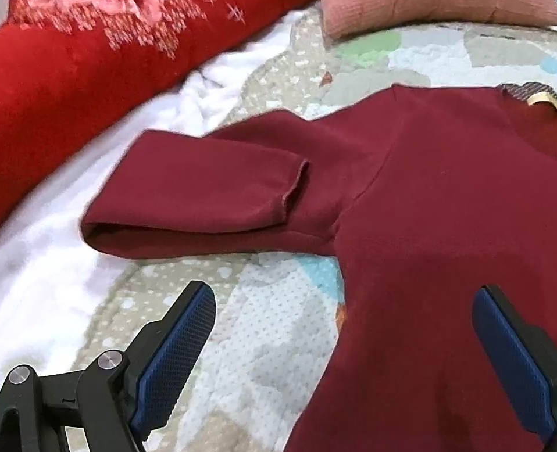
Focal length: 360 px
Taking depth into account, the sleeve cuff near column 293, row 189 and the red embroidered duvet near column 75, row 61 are 28.9 cm apart.
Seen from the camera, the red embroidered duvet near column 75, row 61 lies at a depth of 31.7 cm.
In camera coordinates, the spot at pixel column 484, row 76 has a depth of 33.3 cm.
